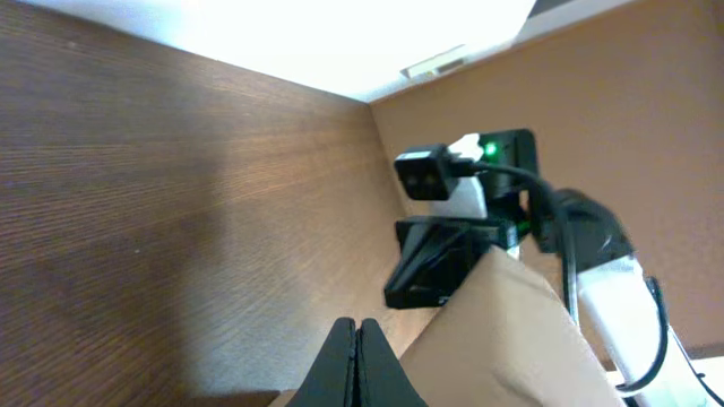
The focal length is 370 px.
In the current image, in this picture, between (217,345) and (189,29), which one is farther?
(189,29)

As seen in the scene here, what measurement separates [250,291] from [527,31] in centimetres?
77.7

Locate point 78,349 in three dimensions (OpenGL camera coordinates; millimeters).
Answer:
(-147, -75, -187)

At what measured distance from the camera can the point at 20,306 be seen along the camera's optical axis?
6.74 inches

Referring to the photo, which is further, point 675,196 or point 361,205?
point 675,196

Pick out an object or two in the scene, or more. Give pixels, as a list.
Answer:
- beige cloth (510,328)

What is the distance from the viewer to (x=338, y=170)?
22.90 inches

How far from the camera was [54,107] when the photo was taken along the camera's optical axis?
209 millimetres

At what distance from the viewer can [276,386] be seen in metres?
0.314

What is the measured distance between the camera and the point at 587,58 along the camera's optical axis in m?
0.757

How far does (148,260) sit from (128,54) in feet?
0.502

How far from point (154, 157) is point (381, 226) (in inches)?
19.16

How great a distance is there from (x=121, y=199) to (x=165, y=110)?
8.9cm

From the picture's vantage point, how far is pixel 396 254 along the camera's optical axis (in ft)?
2.435

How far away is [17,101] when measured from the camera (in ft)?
0.634

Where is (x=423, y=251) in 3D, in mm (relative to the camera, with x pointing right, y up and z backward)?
(44, -35, -273)

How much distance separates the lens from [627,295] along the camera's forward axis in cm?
33.3

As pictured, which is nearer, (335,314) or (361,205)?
(335,314)
